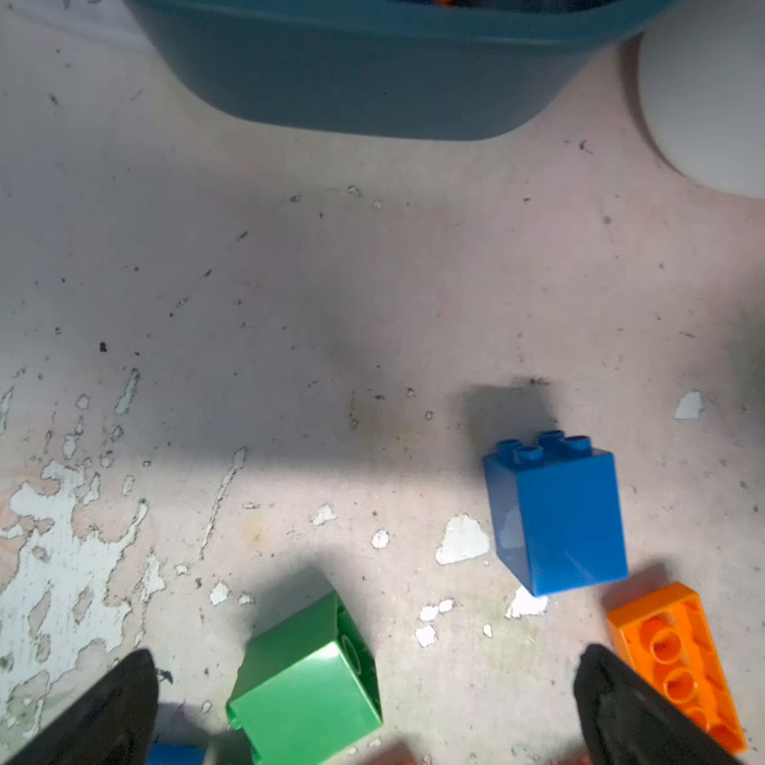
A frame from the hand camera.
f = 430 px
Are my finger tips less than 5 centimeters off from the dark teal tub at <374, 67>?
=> no
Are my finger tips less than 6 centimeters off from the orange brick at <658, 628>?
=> no
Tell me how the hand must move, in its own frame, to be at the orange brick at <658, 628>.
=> right: 11.0 centimeters, down: 5.1 centimeters, forward: 4.6 centimeters
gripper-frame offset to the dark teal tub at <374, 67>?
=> right: 0.4 centimeters, up: 11.0 centimeters, forward: 6.3 centimeters
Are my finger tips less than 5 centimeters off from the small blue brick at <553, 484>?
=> no
